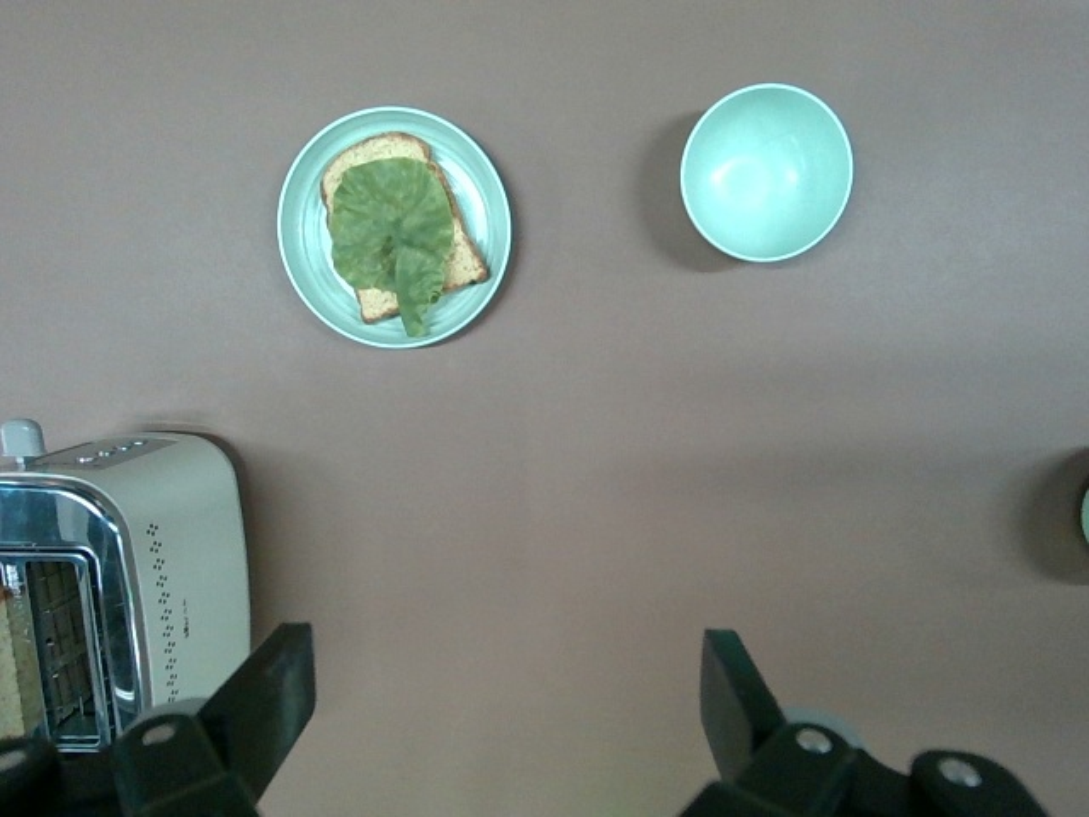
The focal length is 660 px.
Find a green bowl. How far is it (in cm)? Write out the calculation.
Location: (766, 162)
Endpoints: (766, 84), (766, 261)
Span in pixels = 261 - 84 = 177 px
True span: about 13.5 cm
Depth = focal length * true span / span in pixels = 660 * 13.5 / 177 = 50.3 cm
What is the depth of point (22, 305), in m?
0.596
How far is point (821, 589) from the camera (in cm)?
62.5
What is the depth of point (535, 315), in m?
0.590
